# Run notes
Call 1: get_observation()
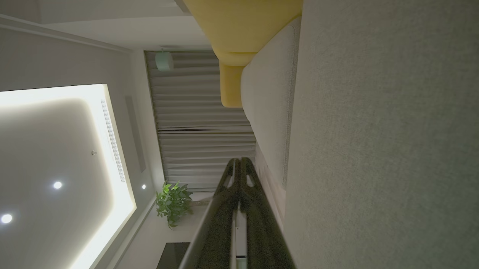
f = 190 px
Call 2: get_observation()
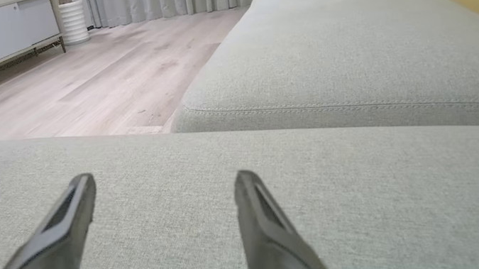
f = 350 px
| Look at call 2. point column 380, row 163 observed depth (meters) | 0.30 |
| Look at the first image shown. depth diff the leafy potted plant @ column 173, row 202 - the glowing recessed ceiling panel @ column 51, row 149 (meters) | 1.38 |
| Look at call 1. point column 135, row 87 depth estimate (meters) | 3.53 |
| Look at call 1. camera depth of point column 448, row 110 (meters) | 0.11 |
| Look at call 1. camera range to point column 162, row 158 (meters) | 3.97 |
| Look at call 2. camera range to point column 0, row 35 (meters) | 2.10 |
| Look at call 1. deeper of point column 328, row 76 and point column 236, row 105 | point column 236, row 105 |
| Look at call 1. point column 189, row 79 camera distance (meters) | 3.54 |
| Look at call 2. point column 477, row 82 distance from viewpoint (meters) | 0.52 |
